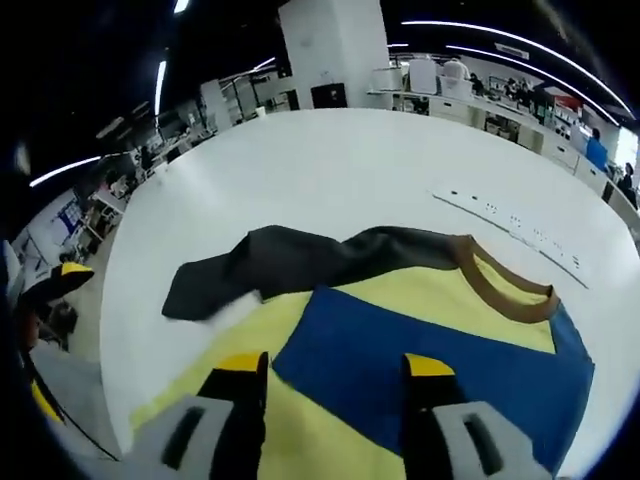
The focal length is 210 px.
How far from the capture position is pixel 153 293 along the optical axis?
22.6 cm

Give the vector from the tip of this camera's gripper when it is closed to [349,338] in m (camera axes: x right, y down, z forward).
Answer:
(0.003, 0.005, 0.020)

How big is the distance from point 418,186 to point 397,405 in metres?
0.280

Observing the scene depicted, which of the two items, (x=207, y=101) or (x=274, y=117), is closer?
(x=274, y=117)

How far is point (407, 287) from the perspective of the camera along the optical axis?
6.70 inches

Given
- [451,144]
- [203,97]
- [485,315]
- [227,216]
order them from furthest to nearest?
[203,97], [451,144], [227,216], [485,315]

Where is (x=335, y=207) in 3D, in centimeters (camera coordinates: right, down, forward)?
(0.7, -6.6, 27.3)

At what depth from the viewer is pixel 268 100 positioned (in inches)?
164.14

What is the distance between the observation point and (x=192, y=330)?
0.589 feet

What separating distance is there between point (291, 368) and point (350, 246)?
0.126 m

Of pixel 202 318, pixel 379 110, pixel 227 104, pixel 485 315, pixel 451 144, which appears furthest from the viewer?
pixel 227 104

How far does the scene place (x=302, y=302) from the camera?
6.97 inches

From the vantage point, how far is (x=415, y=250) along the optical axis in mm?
195

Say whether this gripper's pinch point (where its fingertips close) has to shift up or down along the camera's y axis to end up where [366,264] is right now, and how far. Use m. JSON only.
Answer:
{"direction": "up", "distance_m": 0.049}

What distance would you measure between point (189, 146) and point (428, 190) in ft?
18.321

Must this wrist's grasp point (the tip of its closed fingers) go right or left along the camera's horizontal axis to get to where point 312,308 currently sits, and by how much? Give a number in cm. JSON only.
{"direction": "left", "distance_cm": 2.6}

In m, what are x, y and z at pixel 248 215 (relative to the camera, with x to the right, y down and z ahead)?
(-0.125, -0.064, 0.302)

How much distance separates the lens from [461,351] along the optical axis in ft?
0.403

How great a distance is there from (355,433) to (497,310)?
150mm

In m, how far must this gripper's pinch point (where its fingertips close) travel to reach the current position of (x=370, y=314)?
0.039

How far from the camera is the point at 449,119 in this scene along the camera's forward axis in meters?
1.430

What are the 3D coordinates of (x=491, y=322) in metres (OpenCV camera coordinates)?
(0.134, 0.054, 0.131)

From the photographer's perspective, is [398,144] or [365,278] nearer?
[365,278]

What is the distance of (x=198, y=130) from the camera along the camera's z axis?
3820 millimetres

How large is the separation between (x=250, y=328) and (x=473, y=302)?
0.642 feet

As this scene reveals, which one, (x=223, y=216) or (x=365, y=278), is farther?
(x=223, y=216)

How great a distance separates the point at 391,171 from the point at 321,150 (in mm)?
194
